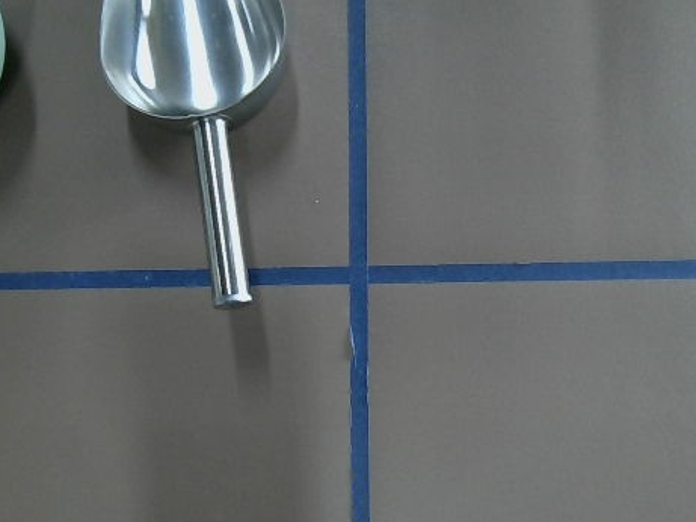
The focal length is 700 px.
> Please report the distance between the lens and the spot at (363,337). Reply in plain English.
Estimated at 38.1 centimeters.
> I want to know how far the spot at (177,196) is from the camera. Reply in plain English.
The spot at (177,196) sits about 39.5 centimeters away.
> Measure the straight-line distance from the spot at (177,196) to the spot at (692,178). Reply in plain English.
Estimated: 28.3 centimeters.
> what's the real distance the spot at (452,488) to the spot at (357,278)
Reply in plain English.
Around 12.5 centimeters.
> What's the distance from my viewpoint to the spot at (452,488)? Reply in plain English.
Approximately 37.0 centimeters.
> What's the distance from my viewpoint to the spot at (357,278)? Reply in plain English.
The spot at (357,278) sits about 38.5 centimeters away.
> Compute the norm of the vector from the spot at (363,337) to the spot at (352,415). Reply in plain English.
Straight line: 4.3 centimeters.
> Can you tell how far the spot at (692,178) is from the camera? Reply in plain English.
Its depth is about 38.0 centimeters.
